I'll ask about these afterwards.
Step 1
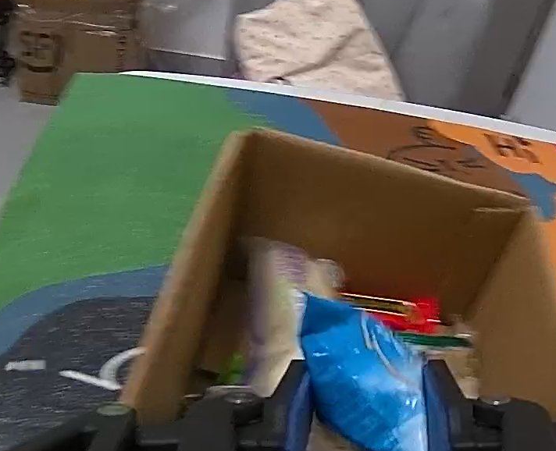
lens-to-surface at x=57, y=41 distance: 1621 mm
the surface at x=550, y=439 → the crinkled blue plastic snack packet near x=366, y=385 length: 57 mm
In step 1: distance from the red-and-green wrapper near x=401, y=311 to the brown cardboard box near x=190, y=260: 147 mm
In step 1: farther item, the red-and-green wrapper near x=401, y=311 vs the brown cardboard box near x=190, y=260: The red-and-green wrapper
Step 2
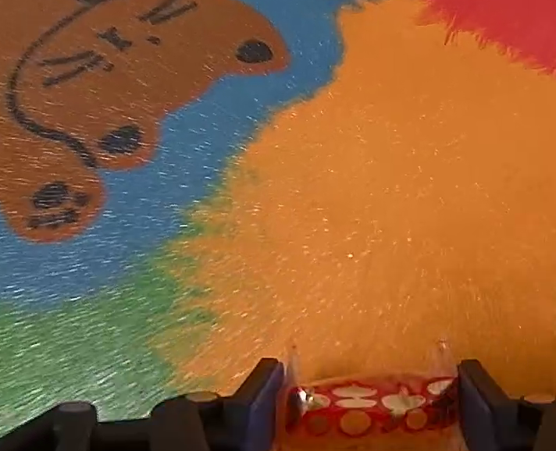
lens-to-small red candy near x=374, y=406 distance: 134 mm
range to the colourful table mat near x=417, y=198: 234 mm
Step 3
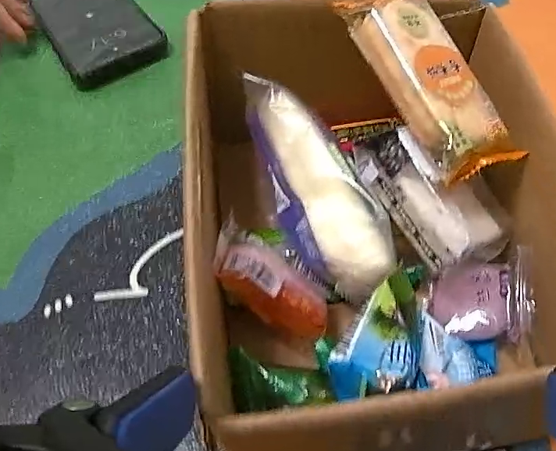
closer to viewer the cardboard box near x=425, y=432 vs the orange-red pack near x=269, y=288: The cardboard box
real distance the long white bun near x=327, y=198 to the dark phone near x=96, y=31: 263 mm
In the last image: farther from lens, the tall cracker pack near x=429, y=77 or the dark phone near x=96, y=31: The dark phone
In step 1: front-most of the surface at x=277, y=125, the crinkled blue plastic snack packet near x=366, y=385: The crinkled blue plastic snack packet near x=366, y=385
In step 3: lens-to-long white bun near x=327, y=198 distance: 263 mm
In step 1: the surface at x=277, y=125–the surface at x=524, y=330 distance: 298 mm
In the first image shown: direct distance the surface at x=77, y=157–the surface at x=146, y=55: 1509 mm
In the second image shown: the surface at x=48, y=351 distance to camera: 210 mm
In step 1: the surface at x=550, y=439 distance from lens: 80 mm
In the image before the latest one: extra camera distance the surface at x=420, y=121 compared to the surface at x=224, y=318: 34 mm
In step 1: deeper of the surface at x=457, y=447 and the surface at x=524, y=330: The surface at x=524, y=330
